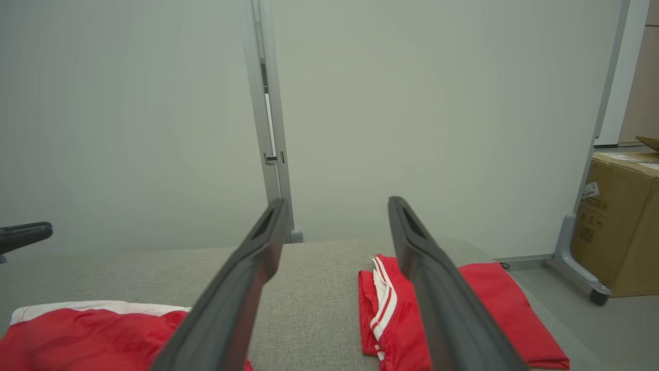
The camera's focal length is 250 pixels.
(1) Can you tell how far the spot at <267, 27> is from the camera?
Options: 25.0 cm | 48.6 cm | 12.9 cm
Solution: 48.6 cm
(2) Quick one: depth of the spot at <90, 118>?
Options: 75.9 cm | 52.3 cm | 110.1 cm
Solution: 52.3 cm
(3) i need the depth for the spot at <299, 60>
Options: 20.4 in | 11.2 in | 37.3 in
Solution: 20.4 in
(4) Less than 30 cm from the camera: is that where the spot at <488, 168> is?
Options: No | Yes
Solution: No
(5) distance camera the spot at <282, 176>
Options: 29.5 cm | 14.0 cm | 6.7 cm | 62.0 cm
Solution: 62.0 cm
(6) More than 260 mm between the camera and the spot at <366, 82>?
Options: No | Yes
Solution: Yes
